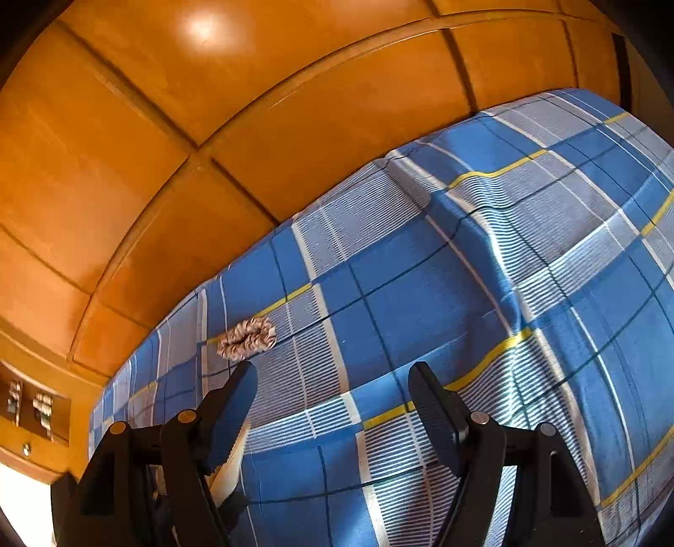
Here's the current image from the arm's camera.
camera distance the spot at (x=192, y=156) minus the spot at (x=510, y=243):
91 mm.
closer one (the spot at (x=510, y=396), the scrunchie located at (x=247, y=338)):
The spot at (x=510, y=396).
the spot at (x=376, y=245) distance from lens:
252 mm.
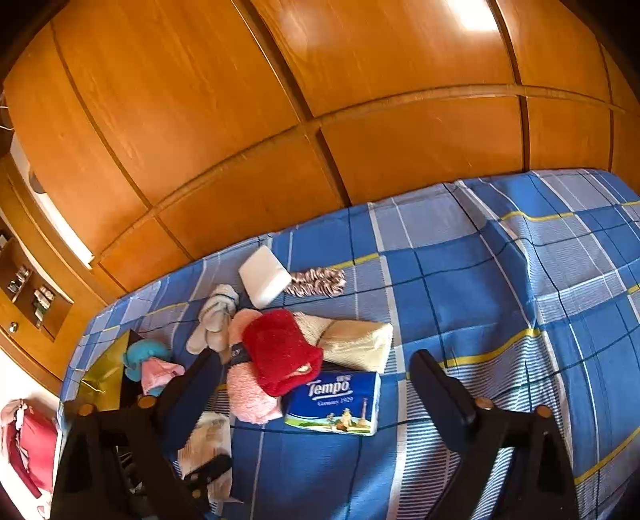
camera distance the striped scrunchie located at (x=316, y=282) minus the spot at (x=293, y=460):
121 mm.
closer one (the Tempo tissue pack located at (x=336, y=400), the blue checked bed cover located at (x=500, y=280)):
The Tempo tissue pack.
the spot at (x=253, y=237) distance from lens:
439 mm.
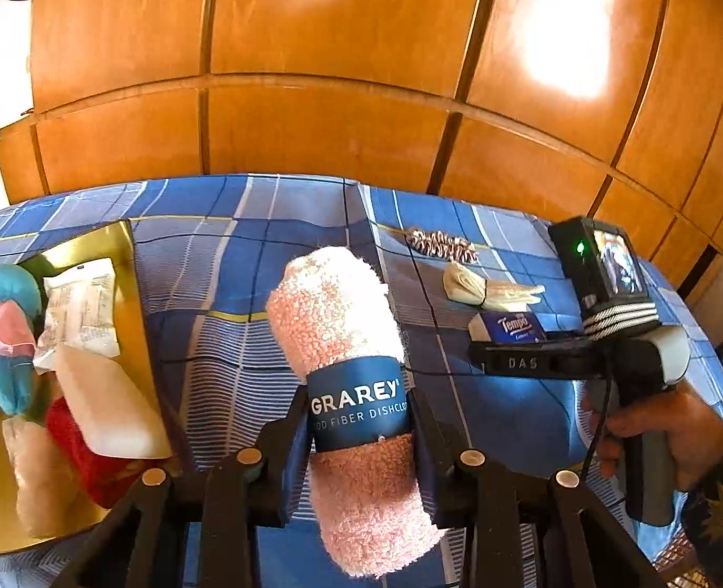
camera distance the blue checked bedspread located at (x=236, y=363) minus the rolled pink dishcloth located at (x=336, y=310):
99 mm.
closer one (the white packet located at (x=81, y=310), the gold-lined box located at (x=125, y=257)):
The white packet.
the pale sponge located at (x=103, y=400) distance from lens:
129 mm.
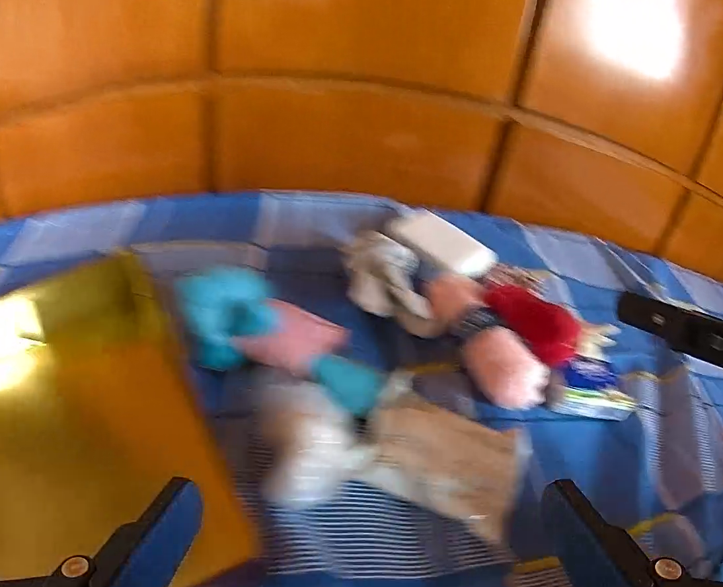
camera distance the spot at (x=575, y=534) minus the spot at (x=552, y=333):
-207 mm.
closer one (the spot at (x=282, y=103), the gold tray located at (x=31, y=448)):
The gold tray located at (x=31, y=448).
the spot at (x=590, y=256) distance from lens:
517 mm.
